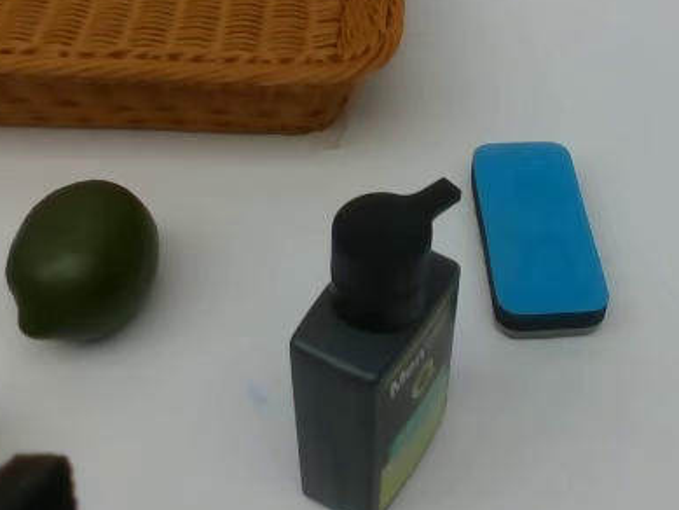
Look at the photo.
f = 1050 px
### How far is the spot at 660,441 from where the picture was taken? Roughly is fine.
about 17 inches

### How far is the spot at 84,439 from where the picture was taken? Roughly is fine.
about 17 inches

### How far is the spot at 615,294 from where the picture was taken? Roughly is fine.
about 19 inches

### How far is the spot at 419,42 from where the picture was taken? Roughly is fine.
about 23 inches

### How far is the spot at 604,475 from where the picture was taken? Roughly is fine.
about 16 inches

